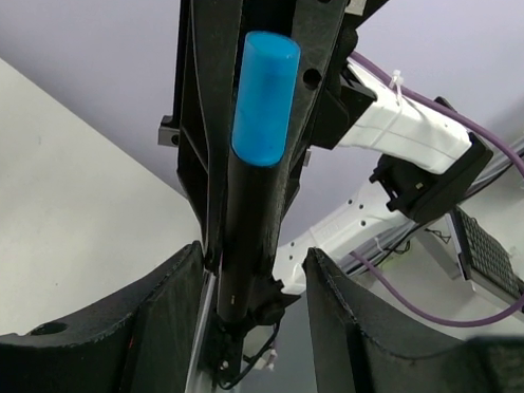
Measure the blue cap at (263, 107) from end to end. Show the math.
True size: about 3.7 cm
Endpoints: (256, 165), (274, 34)
Size in pixels = sqrt((274 - 256)^2 + (165 - 34)^2) = 132 px
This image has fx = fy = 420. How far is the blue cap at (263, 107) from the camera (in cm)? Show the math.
Distance from the camera = focal length * true size / size in pixels = 420 * 3.7 / 132 = 11.8 cm
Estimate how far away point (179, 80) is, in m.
0.197
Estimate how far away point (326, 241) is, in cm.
55.2
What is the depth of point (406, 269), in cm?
103.6
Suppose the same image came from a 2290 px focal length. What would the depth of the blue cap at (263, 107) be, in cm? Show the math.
Distance from the camera = focal length * true size / size in pixels = 2290 * 3.7 / 132 = 64.2 cm
